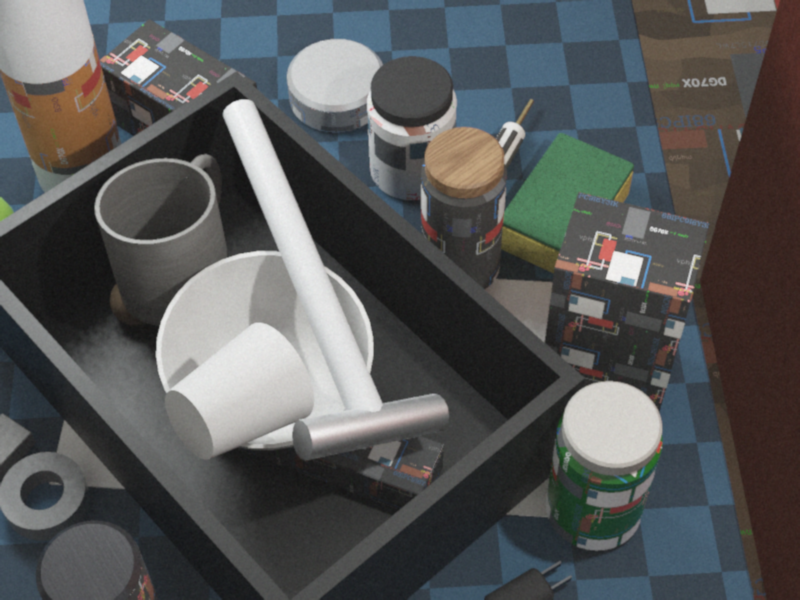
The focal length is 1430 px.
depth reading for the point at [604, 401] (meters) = 0.945
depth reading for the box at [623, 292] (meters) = 0.958
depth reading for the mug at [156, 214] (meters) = 1.105
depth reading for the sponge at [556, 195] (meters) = 1.160
